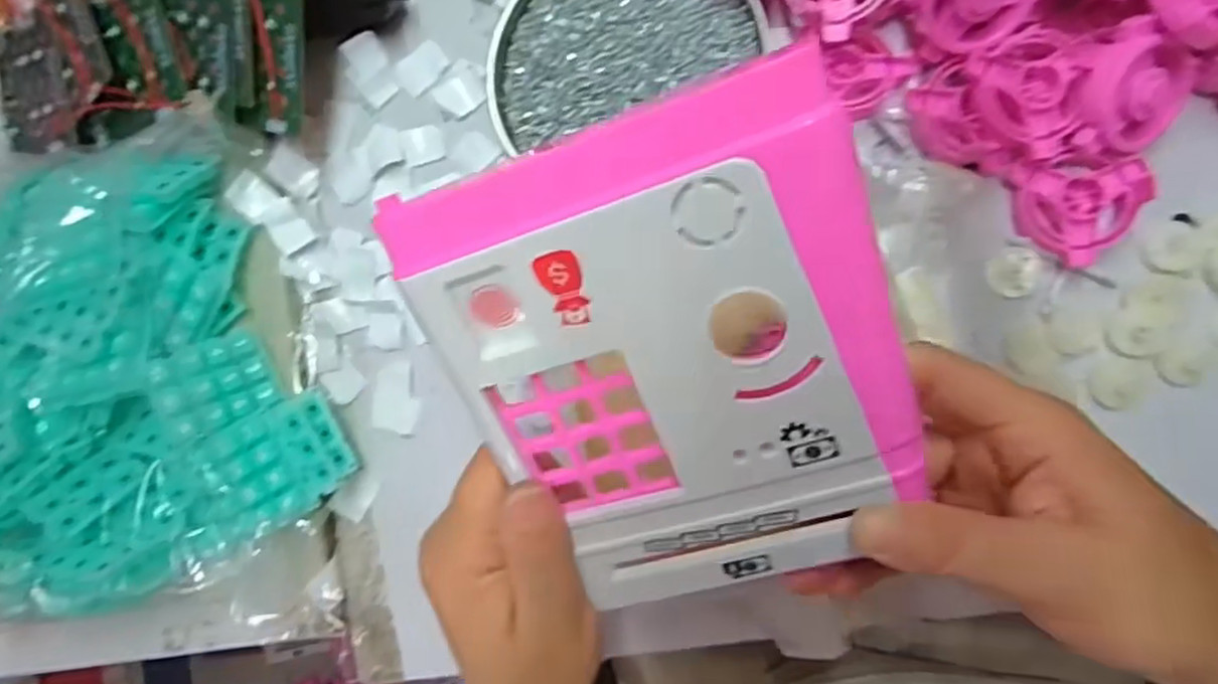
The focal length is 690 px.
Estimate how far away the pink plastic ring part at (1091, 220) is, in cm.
31.6
